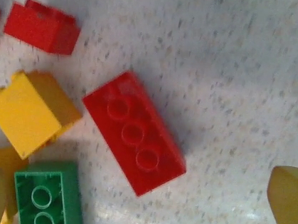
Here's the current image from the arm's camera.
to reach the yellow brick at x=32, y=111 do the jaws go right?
No.
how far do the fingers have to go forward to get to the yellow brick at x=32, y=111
Approximately 64 mm.
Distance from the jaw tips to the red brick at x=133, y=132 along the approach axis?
Approximately 59 mm.
